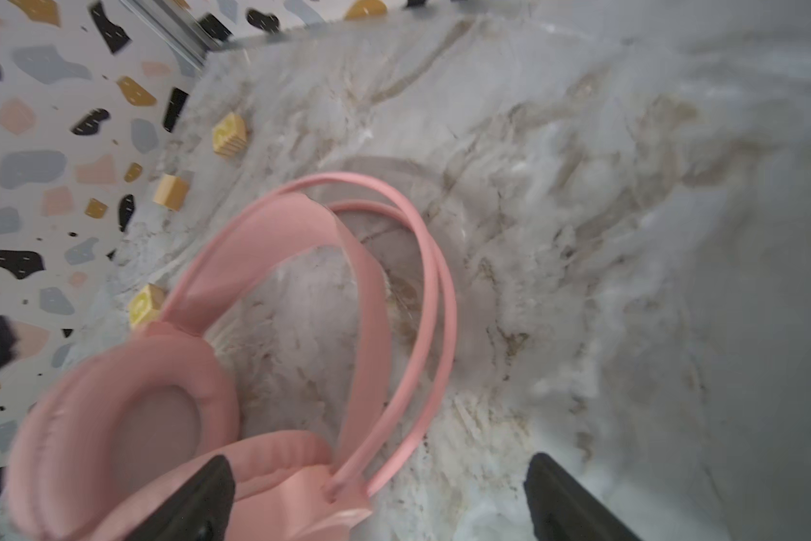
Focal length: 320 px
Which direction in the camera image, right or left, would you advise sending the gripper so it ends up nearer the ear cup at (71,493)? left
After rotating the image 180 degrees, does the ear cup appear to the left of the pink headset? no
